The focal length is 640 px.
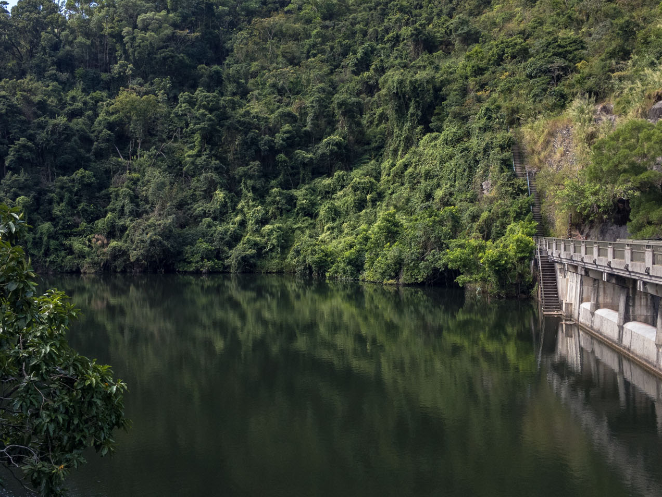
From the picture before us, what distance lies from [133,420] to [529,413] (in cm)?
1117

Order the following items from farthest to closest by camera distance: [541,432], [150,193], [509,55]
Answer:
[150,193] → [509,55] → [541,432]

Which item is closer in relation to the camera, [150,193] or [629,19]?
[629,19]

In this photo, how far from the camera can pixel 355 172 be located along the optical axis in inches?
2567

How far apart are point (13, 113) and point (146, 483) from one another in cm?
6467

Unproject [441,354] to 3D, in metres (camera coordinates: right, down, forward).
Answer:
(4.46, 4.26, 26.00)

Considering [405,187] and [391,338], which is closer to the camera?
[391,338]

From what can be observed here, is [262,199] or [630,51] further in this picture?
[262,199]

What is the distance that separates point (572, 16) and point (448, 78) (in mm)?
12194

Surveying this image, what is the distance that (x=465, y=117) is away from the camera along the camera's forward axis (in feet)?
184

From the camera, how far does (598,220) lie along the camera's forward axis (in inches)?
1369

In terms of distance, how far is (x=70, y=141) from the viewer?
2796 inches

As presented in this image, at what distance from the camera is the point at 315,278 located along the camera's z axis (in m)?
58.1

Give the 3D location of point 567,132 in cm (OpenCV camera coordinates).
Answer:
(1584, -775, 4256)

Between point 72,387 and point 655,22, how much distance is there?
4854 cm

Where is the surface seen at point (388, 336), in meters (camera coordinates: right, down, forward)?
(2.70, 4.09, 29.96)

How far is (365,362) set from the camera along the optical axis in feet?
82.0

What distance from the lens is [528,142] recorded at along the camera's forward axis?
46398 millimetres

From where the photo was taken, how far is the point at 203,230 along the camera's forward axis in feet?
218

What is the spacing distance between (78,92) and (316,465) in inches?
2904

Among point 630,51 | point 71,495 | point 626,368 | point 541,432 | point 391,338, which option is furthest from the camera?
point 630,51

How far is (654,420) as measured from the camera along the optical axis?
1695 centimetres

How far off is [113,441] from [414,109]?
56.9m
